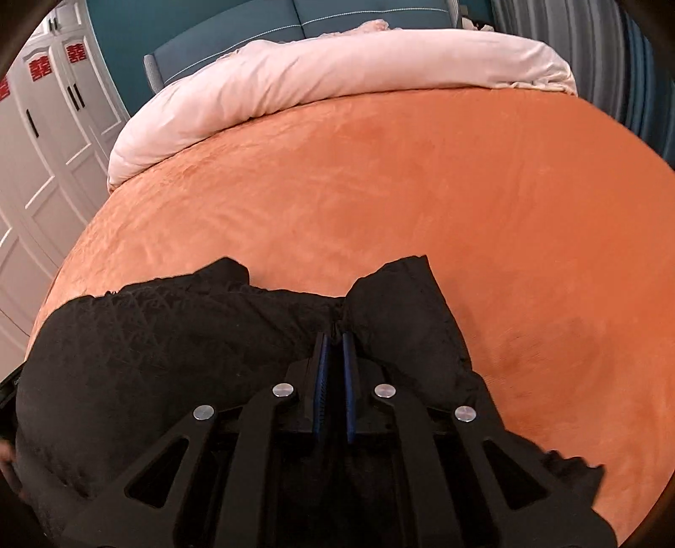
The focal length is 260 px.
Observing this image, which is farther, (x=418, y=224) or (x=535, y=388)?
(x=418, y=224)

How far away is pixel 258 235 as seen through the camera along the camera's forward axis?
235 mm

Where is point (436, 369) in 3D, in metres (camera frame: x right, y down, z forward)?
(0.039, 0.037, 0.091)

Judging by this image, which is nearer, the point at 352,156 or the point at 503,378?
the point at 503,378

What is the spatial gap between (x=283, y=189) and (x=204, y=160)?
1.012 ft

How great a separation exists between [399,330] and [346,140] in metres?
0.308

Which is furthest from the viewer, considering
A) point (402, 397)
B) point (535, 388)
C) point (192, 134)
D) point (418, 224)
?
point (192, 134)

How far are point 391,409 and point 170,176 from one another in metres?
0.620

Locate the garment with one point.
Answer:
[169,337]

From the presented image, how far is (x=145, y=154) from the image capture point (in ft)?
1.966

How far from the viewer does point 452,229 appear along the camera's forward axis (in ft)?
0.610

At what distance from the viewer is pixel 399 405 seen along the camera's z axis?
0.226ft

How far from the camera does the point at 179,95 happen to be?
0.518 m

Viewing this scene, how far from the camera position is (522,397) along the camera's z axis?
0.333ft

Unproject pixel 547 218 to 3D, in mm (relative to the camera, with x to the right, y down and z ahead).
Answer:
(187, -50, 170)

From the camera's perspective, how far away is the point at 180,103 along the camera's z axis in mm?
520

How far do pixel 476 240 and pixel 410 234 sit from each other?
0.169 feet

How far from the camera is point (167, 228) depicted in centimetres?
30.1
